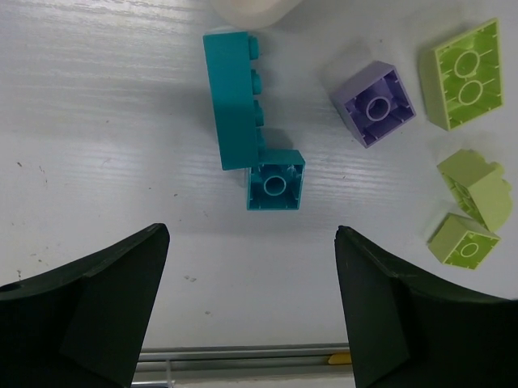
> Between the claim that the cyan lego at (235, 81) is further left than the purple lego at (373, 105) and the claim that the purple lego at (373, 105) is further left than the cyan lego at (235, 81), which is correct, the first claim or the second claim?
the first claim
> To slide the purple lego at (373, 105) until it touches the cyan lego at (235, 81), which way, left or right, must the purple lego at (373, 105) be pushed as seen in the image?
left
